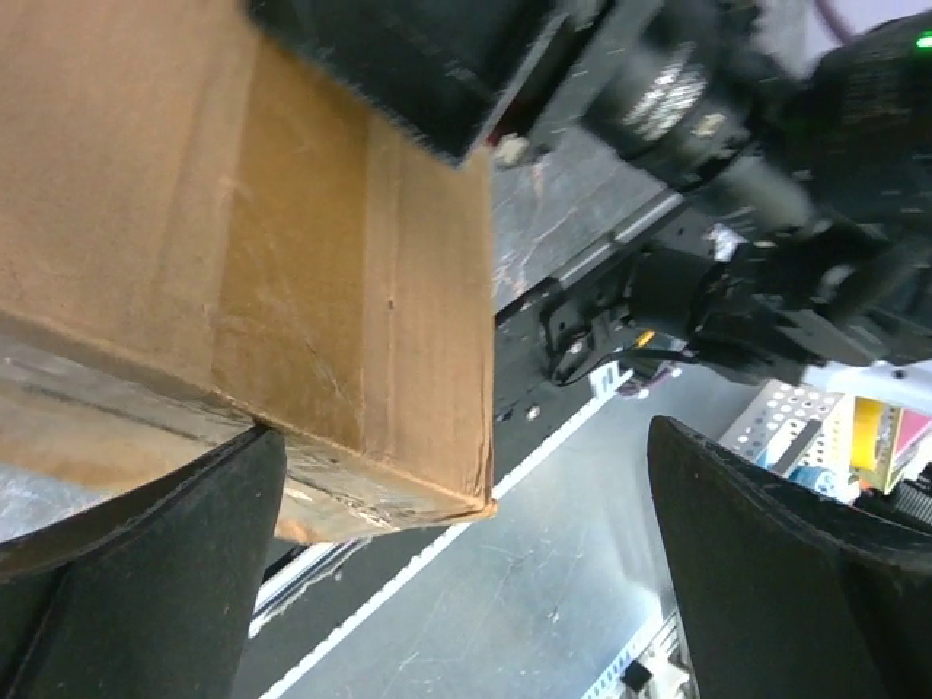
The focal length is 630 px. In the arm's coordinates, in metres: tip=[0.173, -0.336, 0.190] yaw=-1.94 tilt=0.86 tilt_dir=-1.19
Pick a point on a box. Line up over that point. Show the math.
Box: at (168, 255)
Spot straight below the gripper: (410, 401)
Offset right in the picture ≈ -0.051 m
Offset up in the picture ≈ 0.045 m
Picture right, in the arm's axes = (cos(yaw), sin(yaw)) = (cos(-1.94), sin(-1.94)) = (-0.361, -0.933)
Picture up, in the arm's axes = (-sin(yaw), cos(yaw)) = (0.933, -0.361)
Move = offset right × picture right + offset up × picture up = -0.051 × (-0.361, -0.933) + 0.045 × (0.933, -0.361) = (0.060, 0.031) m
New position = tip + move = (0.173, -0.336) + (0.060, 0.031) = (0.233, -0.305) m
Distance to move = √(0.060² + 0.031²) = 0.068 m
Lined up already (within 0.02 m)? 0.068 ≥ 0.02, so no
